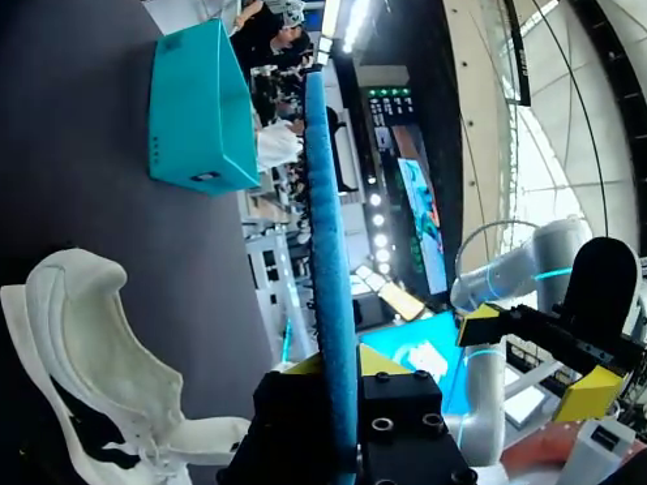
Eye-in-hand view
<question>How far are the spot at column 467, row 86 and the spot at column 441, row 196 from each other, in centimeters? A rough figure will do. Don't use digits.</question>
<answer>Two hundred sixty-two centimetres.</answer>
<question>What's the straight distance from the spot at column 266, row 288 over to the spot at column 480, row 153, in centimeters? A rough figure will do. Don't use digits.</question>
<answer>Four hundred ninety-six centimetres.</answer>
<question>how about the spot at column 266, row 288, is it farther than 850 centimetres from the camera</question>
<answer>No.</answer>
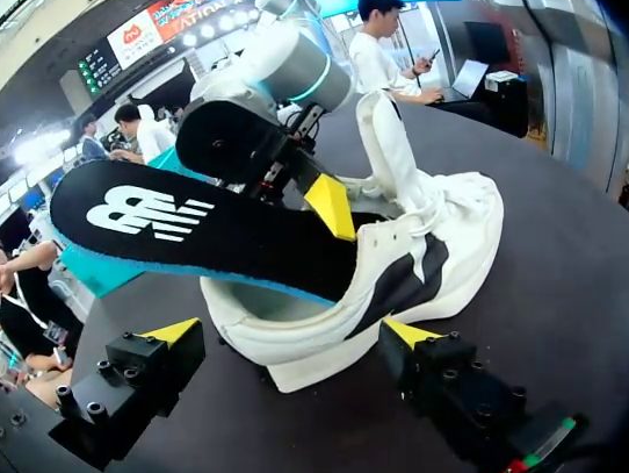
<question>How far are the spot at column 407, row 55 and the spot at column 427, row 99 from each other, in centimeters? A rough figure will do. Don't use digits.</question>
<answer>One hundred fifty centimetres.</answer>
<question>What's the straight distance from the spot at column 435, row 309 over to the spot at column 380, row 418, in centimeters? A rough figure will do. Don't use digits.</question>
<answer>Nine centimetres.</answer>
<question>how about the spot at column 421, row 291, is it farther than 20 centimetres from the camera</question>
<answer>No.</answer>
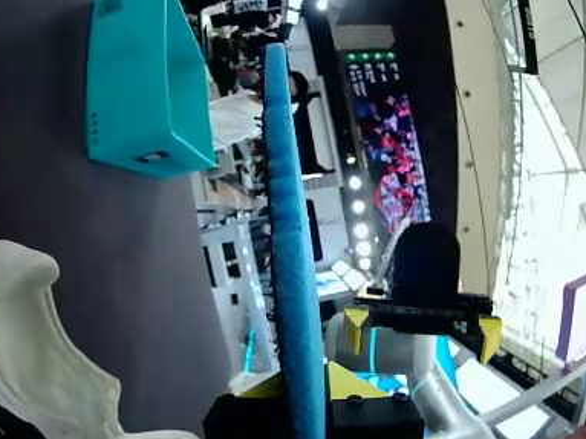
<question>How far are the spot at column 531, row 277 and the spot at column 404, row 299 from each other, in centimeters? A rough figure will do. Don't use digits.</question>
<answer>Five hundred eighty-eight centimetres.</answer>
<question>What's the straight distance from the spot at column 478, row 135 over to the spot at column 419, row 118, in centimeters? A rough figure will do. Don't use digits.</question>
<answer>One hundred twenty-six centimetres.</answer>
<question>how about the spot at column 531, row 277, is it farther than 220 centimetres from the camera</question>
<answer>Yes.</answer>
